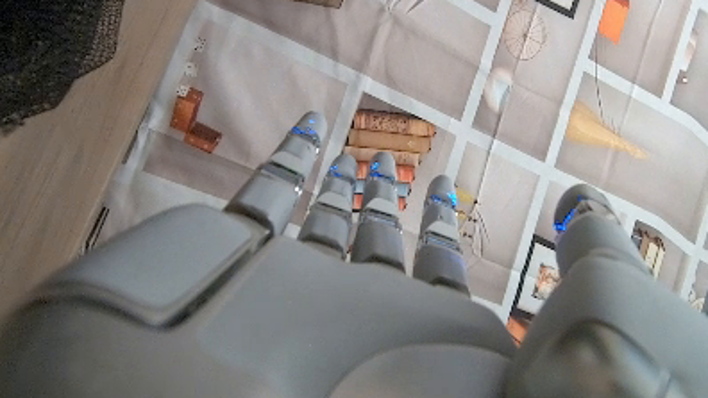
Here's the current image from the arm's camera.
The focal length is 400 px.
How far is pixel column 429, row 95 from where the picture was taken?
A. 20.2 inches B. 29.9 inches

A

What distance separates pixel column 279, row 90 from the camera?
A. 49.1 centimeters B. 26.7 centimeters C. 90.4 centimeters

A

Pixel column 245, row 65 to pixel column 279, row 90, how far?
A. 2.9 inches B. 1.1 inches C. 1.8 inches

C

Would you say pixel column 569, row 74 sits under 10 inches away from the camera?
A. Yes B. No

B

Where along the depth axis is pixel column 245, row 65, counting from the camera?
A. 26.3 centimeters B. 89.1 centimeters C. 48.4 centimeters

C

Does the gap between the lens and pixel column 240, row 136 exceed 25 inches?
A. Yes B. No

B

